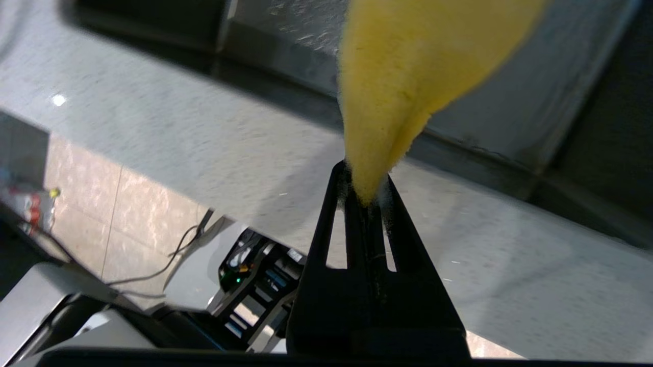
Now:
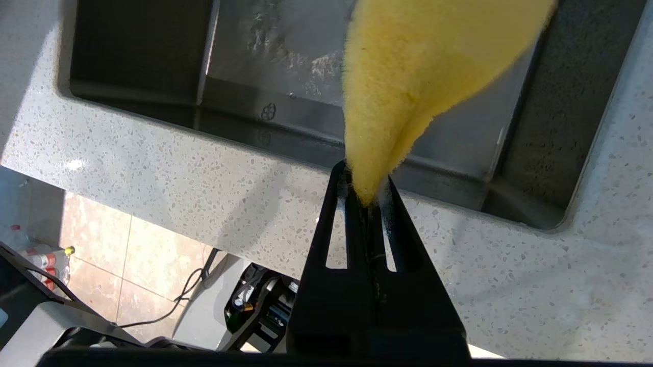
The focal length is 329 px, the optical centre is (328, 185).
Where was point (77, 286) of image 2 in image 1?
[62, 229]
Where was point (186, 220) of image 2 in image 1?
[216, 193]
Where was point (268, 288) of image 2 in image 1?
[265, 252]
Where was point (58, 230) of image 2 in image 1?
[42, 169]
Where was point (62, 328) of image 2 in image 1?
[61, 293]
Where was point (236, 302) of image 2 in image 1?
[232, 262]
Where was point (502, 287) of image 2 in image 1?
[587, 308]
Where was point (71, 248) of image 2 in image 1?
[56, 191]
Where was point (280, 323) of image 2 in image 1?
[275, 288]
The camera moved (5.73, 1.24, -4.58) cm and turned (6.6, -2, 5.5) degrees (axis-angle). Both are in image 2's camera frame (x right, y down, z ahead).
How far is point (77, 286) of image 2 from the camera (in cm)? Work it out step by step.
Match in image 1: (62, 229)
Lens distortion: small
Without the rotation = (62, 229) rotated by (-6.6, 2, -5.5) degrees = (81, 292)
Disparity in y = 292 − 286 = 6 px, too small to triangulate
Depth ≈ 166.7 cm
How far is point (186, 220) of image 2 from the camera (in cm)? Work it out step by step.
Match in image 1: (216, 193)
Lens distortion: small
Without the rotation = (216, 193) rotated by (-6.6, 2, -5.5) degrees = (231, 241)
Disparity in x = 231 − 186 = 45 px
Pixels from centre = 231 − 328 = -97 px
Depth = (focal length × move right − pixels from centre × move ahead) ÷ disparity = (329 × 5.73 − (-97) × (-4.58)) ÷ 45 = (1885.17 − 444.26) ÷ 45 = 1440.91 ÷ 45 = 32.0 cm
